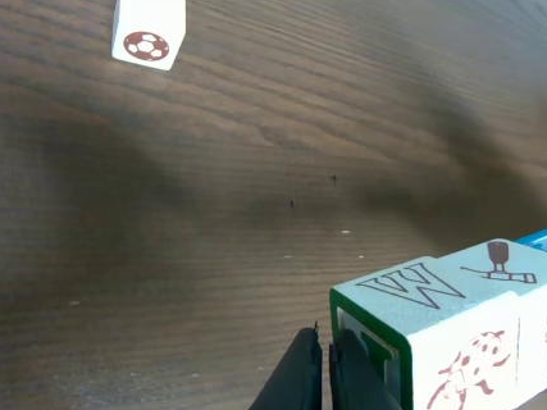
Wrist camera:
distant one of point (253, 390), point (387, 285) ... Point (253, 390)
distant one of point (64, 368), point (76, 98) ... Point (76, 98)
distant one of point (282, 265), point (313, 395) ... Point (282, 265)
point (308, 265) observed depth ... 0.228 m
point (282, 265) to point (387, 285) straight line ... 0.127 m
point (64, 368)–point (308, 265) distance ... 0.118 m
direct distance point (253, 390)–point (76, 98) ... 0.157 m
